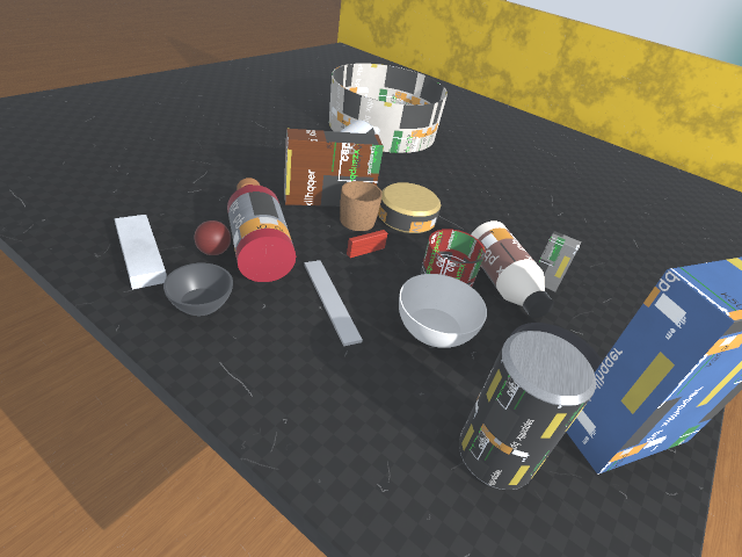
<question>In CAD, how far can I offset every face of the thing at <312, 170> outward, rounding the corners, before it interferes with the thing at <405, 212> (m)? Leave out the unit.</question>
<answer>0.009</answer>
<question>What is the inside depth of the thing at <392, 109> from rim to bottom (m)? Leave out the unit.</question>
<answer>0.080</answer>
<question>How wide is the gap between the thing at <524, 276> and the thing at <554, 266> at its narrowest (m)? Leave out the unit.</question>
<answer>0.014</answer>
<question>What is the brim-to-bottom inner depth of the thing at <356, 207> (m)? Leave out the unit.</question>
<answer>0.044</answer>
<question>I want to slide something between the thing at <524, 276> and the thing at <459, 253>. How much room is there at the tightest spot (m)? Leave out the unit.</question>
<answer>0.017</answer>
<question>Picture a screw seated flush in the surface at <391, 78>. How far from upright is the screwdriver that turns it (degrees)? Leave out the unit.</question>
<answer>88</answer>
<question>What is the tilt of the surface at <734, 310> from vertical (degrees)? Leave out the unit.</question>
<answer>90</answer>
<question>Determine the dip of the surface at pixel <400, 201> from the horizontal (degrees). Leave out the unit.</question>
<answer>1</answer>
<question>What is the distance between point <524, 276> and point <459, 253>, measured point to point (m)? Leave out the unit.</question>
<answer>0.084</answer>
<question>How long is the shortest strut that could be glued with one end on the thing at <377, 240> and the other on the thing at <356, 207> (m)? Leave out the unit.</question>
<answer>0.033</answer>
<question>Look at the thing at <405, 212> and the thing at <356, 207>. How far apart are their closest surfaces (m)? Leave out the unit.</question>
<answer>0.006</answer>
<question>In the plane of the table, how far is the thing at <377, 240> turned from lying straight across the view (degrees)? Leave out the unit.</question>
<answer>34</answer>
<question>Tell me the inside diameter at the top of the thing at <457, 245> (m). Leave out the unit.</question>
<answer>0.061</answer>
